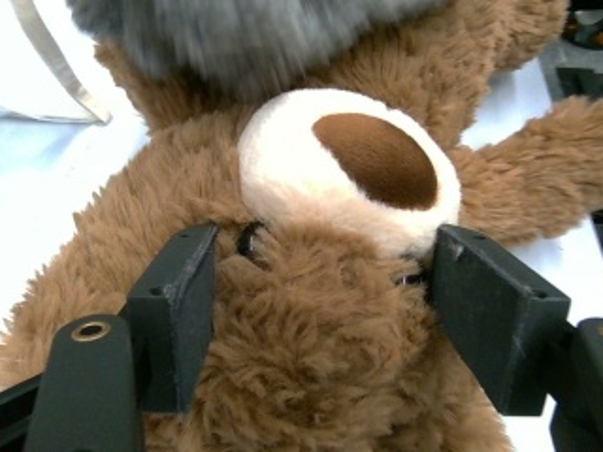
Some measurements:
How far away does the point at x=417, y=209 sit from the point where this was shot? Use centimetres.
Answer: ~9.8 cm.
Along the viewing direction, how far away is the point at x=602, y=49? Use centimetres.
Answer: ~137.6 cm.
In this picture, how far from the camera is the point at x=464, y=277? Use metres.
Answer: ~0.081 m.
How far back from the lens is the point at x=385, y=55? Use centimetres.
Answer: ~15.3 cm.
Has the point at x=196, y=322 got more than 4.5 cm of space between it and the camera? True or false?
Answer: True.
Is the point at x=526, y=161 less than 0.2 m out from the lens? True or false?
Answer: True.
